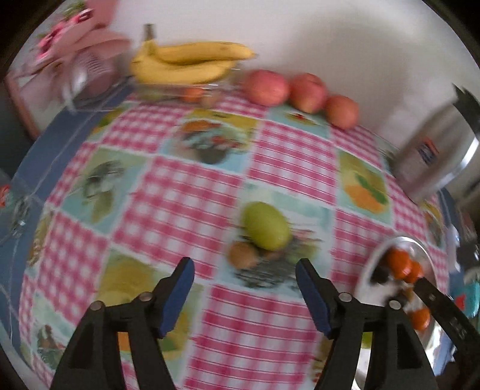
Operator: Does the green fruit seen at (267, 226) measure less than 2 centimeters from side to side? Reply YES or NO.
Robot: NO.
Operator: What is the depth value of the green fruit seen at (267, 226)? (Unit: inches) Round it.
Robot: Maybe 6 inches.
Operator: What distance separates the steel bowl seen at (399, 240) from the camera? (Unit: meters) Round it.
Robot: 0.18 meters, roughly.
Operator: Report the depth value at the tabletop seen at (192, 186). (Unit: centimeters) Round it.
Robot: The tabletop seen at (192, 186) sits about 21 centimeters away.
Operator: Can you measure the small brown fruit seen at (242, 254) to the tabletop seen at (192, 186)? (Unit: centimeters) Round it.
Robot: 10 centimeters
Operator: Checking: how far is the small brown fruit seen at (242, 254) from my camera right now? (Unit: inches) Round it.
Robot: It's 6 inches away.
